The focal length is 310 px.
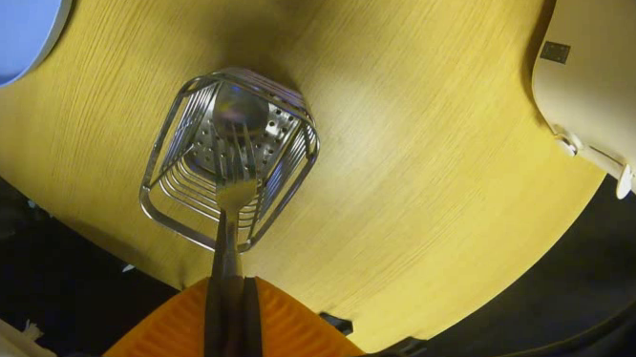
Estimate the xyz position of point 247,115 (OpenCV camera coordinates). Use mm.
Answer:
(-49, -51, 214)

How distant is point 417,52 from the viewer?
0.222 meters

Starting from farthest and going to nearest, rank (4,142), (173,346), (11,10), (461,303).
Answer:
1. (461,303)
2. (4,142)
3. (11,10)
4. (173,346)

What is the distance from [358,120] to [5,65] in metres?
0.360

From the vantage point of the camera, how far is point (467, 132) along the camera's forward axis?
0.834ft

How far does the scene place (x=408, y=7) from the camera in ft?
0.673

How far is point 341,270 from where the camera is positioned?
312 mm

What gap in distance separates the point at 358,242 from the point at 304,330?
204 mm

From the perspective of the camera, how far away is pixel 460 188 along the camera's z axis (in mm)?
278

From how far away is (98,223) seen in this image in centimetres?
28.0

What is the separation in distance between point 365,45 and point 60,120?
289 mm

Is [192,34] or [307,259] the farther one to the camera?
[307,259]

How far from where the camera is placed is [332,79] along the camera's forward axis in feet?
0.747

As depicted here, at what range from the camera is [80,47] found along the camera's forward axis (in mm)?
192

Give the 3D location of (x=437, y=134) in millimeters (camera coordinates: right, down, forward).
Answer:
(104, -41, 253)

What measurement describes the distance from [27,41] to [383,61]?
0.330 metres

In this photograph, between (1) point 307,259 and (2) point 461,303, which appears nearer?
(1) point 307,259
